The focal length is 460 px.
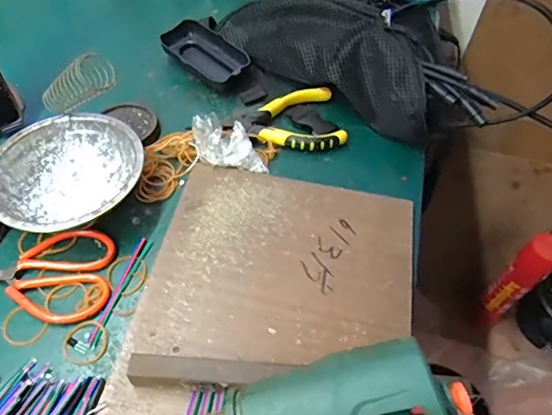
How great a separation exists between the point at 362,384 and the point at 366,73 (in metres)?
0.341

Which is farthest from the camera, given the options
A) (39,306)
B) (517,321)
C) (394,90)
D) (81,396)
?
(517,321)

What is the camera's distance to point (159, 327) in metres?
0.328

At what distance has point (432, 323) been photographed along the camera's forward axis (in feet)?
3.661

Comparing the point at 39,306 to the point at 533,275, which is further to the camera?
the point at 533,275

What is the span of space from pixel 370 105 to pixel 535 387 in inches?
32.25

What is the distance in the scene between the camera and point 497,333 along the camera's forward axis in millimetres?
1080

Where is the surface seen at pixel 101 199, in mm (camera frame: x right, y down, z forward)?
(-156, -7, 399)

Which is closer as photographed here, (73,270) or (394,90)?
(73,270)

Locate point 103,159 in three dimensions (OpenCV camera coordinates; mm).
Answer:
(-163, -46, 422)

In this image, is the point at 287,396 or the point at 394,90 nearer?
the point at 287,396

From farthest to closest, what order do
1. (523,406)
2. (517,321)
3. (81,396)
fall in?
1. (517,321)
2. (523,406)
3. (81,396)

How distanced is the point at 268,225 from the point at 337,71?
17.9 centimetres

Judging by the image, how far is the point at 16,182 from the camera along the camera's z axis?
1.275ft

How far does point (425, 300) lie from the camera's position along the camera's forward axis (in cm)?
112.2

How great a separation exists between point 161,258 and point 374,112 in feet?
0.837

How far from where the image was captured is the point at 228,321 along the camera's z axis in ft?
1.098

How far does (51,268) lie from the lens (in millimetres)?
357

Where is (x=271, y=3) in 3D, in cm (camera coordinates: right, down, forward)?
(-0.6, -22.3, 50.3)

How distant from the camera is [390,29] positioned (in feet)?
1.464

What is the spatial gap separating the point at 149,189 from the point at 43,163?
0.102m

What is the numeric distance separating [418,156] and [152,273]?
0.276m

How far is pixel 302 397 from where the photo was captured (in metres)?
0.184
